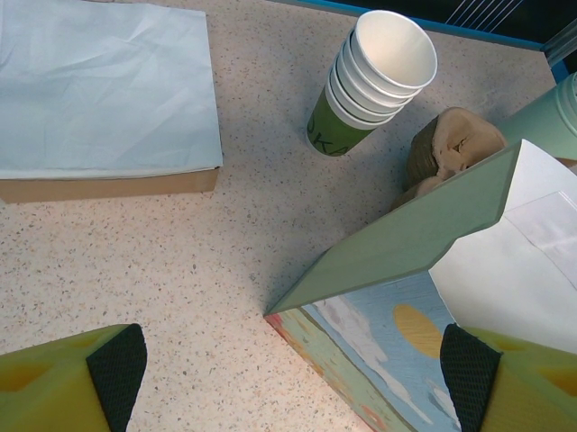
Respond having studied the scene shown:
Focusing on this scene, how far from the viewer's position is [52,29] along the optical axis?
353 millimetres

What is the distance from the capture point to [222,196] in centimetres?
41.1

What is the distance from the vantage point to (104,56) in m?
0.36

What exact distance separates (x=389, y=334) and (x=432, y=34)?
0.62m

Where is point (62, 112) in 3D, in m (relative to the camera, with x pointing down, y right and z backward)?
(-0.098, -0.214, -0.328)

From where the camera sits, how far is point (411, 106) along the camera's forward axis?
552mm

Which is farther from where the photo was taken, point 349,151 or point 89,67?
point 349,151

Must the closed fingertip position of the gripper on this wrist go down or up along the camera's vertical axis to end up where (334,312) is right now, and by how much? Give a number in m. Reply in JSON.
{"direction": "down", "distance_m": 0.030}

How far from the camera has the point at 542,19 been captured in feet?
2.25

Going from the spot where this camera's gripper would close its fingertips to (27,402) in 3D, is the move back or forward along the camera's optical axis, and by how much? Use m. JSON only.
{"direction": "back", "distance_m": 0.036}

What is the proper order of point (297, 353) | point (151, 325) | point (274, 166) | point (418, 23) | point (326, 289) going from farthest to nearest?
point (418, 23), point (274, 166), point (297, 353), point (151, 325), point (326, 289)

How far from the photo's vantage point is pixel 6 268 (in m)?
0.33

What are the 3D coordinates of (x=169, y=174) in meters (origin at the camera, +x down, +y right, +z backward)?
(-0.041, -0.116, -0.343)

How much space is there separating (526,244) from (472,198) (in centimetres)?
8.2

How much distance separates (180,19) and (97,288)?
30.9cm

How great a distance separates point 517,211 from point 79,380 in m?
0.24

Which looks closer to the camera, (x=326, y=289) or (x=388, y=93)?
(x=326, y=289)

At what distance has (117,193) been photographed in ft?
1.20

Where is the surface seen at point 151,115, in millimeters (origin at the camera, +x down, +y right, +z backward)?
(-101, -139, -353)

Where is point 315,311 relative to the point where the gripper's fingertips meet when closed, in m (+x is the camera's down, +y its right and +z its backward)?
(0.036, 0.018, -0.162)

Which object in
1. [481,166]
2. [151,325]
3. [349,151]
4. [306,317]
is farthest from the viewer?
[349,151]

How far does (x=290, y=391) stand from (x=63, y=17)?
45.4cm

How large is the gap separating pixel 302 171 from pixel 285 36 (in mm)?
222

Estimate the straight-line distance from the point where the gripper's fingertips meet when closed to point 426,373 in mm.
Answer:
126

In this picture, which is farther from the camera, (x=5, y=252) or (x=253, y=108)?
(x=253, y=108)

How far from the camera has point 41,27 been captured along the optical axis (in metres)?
0.35

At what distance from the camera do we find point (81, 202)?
364mm
